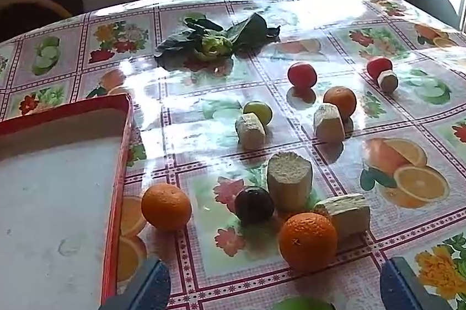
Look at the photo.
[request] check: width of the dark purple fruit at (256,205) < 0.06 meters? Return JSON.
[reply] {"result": true}
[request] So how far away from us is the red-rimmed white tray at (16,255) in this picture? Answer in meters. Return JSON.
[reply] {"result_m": 0.208}
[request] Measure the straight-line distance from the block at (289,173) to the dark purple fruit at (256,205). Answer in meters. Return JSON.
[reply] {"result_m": 0.034}
